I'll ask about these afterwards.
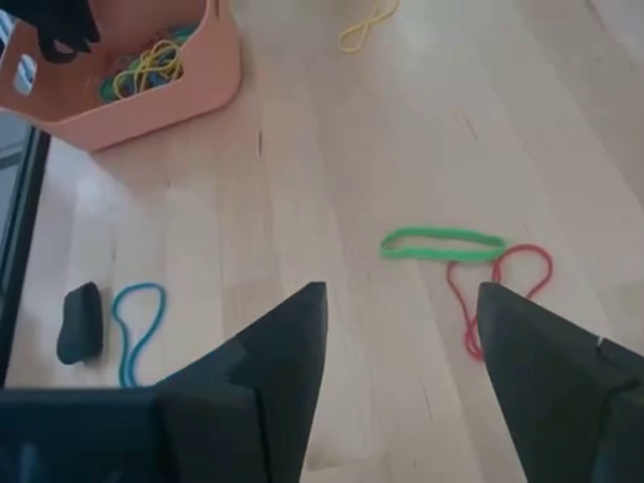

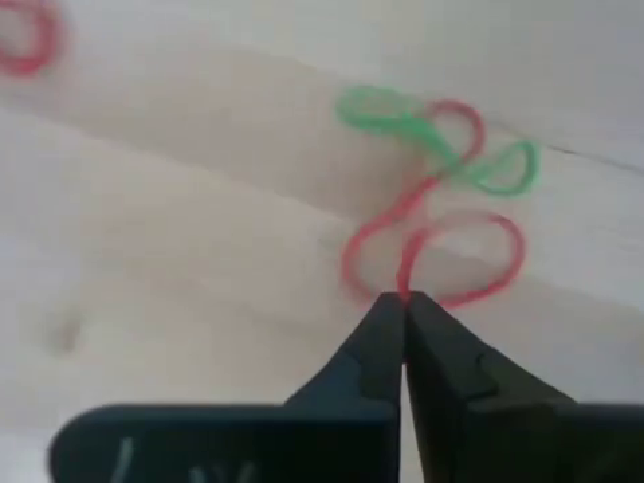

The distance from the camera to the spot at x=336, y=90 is 6 inches.
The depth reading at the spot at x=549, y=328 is 6 inches.
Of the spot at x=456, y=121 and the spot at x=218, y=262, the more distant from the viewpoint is the spot at x=218, y=262.
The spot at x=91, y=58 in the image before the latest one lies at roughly 19 inches from the camera.
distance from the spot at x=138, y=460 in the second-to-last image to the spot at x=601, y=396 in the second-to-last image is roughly 2 inches
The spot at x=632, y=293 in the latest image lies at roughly 6 inches from the camera.
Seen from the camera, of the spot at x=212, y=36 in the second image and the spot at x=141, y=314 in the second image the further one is the spot at x=141, y=314 in the second image.
